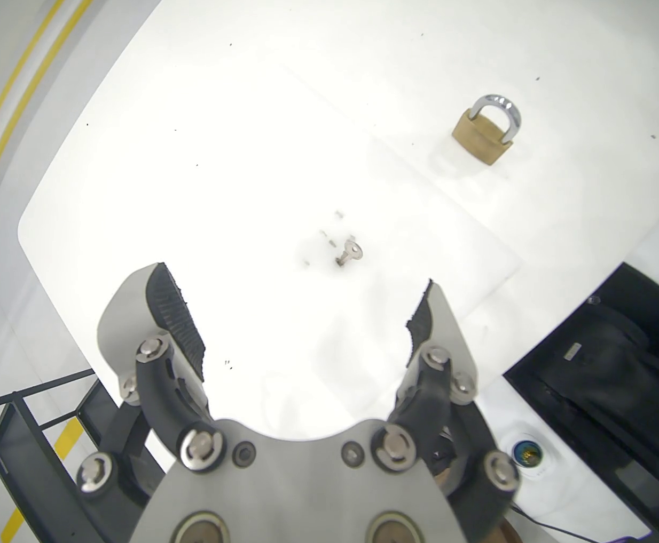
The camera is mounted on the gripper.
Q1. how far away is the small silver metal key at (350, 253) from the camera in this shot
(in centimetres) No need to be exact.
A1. About 25 centimetres

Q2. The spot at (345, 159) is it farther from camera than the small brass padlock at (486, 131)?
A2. Yes

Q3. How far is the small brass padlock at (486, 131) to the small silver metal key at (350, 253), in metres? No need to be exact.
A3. About 0.15 metres

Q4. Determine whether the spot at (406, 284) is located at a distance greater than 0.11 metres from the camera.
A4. Yes

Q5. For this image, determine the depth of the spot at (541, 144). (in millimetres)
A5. About 229 millimetres

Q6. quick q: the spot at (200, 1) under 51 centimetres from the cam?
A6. Yes

